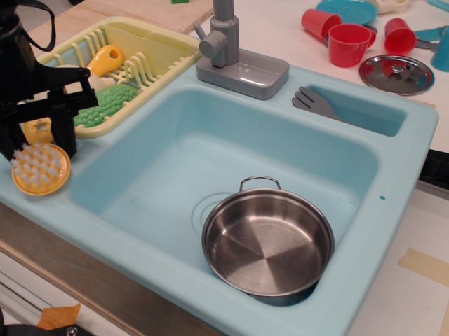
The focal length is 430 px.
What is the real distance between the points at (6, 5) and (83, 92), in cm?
7.6
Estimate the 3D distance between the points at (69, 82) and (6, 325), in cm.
16.6
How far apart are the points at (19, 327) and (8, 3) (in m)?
0.200
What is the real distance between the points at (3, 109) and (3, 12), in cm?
7.7
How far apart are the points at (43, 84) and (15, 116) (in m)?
0.035
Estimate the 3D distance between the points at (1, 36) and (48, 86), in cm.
4.7
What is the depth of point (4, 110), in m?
0.312
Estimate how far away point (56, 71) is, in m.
0.312
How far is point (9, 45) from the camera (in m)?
0.270
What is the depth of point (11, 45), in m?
0.270
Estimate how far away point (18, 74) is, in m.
0.284
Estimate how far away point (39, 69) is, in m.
0.315
